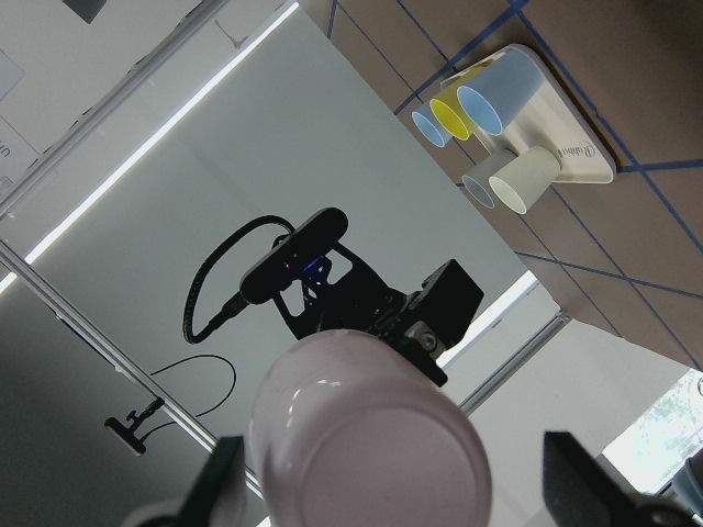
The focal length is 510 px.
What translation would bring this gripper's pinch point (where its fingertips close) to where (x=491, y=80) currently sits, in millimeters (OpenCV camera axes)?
(148, -270, 431)

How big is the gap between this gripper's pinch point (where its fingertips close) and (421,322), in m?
0.08

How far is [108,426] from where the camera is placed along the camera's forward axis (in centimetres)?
122.4

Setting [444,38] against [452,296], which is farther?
[444,38]

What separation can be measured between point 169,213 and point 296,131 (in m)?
0.69

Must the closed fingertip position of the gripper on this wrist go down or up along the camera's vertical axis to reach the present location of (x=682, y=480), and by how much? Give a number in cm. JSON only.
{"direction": "down", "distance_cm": 18.1}

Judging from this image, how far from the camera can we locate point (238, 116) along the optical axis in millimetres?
2336

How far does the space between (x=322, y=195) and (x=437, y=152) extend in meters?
1.27

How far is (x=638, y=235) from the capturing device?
0.73 meters

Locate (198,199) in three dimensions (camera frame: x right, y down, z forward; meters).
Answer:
(-0.717, -0.297, 2.355)

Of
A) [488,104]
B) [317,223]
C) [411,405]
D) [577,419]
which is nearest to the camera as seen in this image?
[411,405]

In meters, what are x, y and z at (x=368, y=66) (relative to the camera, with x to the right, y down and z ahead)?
(0.033, -0.439, 1.136)

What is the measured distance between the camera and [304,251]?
33.3 centimetres

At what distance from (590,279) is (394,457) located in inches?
39.67

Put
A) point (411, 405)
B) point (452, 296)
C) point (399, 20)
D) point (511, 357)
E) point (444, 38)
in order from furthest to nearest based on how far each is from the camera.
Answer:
point (511, 357), point (399, 20), point (444, 38), point (452, 296), point (411, 405)

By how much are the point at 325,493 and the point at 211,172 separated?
235.9cm

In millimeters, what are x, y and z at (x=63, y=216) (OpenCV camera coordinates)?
(-1299, -209, 2279)

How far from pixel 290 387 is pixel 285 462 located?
0.092 ft

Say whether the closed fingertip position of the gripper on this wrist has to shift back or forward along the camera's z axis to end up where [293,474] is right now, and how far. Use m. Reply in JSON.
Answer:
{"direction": "back", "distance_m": 0.031}

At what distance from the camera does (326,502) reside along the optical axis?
0.13 meters

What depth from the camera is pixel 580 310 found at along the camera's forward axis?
1.25 meters

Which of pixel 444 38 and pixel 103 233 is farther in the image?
pixel 103 233

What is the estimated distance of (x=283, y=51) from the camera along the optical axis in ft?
7.63

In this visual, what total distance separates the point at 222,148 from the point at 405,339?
2.29 m

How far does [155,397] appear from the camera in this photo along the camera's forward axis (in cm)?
128.9

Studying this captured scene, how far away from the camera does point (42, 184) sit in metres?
1.22
